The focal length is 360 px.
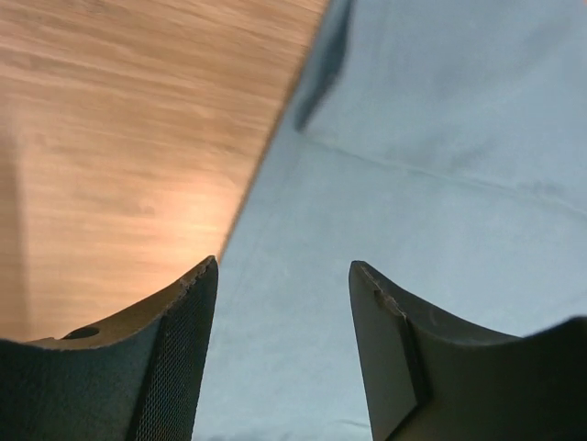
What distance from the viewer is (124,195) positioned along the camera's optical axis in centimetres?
18.3

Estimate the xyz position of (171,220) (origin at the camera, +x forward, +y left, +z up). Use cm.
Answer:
(19.6, 6.7, 0.1)

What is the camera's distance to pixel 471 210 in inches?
9.99

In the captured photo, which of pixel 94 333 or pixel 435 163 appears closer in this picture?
pixel 94 333

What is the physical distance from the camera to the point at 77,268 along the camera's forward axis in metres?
0.193

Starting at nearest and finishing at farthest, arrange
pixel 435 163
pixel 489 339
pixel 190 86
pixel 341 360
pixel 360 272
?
pixel 489 339 < pixel 360 272 < pixel 190 86 < pixel 435 163 < pixel 341 360

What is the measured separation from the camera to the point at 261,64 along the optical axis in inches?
6.86

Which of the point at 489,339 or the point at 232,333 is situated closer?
the point at 489,339

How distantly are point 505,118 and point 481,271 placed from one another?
4.82 inches

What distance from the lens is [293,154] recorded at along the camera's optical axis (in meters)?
0.199

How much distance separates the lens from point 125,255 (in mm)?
198

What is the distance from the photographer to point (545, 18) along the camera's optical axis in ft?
0.667

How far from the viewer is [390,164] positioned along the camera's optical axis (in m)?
0.218

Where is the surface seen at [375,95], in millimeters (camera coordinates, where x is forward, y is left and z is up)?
(196, -44, 69)

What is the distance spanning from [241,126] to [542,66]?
0.614 feet

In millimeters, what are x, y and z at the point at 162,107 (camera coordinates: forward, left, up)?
(170, 63, 54)

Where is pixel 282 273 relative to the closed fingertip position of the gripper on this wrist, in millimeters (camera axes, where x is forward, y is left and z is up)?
(84, 4, -14)

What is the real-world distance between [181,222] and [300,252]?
0.075 metres

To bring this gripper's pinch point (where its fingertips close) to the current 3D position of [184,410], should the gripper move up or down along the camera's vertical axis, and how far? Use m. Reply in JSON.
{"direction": "down", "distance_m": 0.035}

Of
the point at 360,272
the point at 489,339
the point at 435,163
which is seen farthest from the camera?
the point at 435,163

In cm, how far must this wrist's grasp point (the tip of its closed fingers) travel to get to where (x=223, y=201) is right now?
6.9

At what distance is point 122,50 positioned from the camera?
156 millimetres

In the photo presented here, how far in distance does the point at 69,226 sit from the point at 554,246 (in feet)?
1.156

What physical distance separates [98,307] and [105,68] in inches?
5.16

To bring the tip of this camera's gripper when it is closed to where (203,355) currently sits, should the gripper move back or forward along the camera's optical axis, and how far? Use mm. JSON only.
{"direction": "back", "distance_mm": 26}

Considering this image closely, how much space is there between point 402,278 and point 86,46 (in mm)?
233

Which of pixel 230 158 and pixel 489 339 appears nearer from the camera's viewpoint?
pixel 489 339
